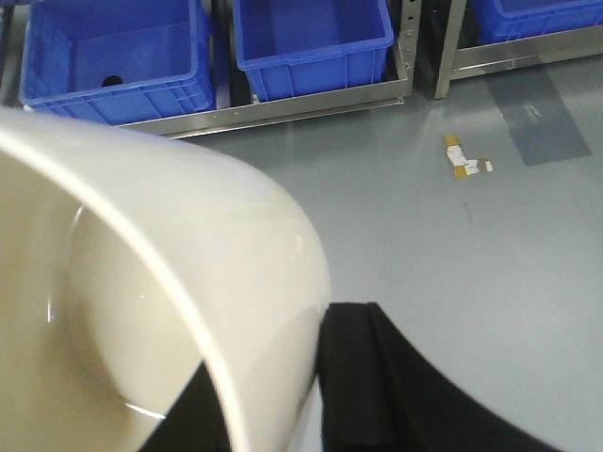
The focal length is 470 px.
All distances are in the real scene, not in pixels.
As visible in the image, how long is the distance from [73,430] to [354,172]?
1155 mm

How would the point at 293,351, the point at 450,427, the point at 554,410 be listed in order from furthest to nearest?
the point at 554,410 > the point at 293,351 > the point at 450,427

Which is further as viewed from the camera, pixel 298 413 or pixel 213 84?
pixel 213 84

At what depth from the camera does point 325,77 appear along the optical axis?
1.194 m

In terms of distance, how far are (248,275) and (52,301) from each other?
0.438 ft

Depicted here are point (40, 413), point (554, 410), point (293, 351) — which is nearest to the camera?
point (293, 351)

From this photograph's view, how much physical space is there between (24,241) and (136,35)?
4.844ft

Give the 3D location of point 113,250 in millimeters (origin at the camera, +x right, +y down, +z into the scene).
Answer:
(-71, 15, 176)

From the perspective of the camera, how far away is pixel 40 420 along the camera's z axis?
0.577ft

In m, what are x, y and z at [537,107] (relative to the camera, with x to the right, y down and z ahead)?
(0.645, -0.284, 1.298)

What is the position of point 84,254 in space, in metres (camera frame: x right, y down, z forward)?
(-0.086, 0.017, 0.185)

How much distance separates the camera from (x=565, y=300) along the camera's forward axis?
1.063 metres

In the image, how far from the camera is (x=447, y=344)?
1065 millimetres

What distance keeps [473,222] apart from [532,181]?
7.33 inches

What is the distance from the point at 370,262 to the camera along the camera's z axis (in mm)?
1173

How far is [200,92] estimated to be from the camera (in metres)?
1.204

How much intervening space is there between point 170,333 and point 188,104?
114.2 centimetres

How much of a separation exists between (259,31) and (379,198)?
2.002ft

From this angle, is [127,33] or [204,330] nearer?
[204,330]

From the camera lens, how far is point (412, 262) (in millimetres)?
1163

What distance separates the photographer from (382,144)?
1323 mm

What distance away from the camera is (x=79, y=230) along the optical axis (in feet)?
0.575

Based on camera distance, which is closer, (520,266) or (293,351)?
(293,351)
